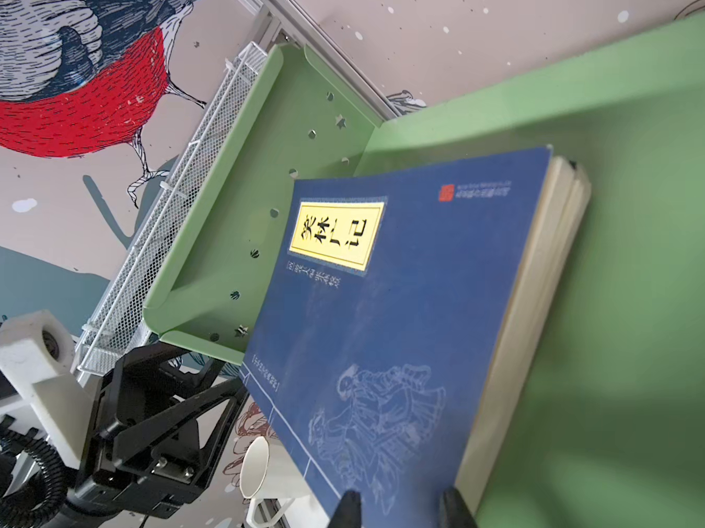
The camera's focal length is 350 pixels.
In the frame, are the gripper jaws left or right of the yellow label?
right
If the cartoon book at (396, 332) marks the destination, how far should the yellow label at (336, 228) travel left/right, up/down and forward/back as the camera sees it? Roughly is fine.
1 inch to the right; 2 inches down; 2 inches back
